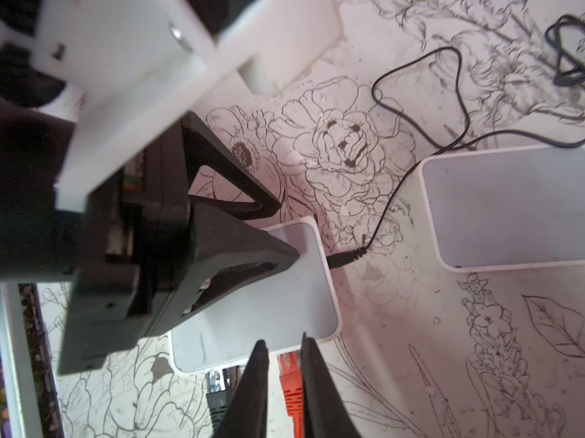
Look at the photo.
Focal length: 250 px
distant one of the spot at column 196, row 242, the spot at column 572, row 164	The spot at column 572, row 164
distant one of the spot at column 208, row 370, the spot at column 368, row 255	The spot at column 368, row 255
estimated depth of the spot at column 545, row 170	15.5 centimetres
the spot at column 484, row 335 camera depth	15.6 centimetres
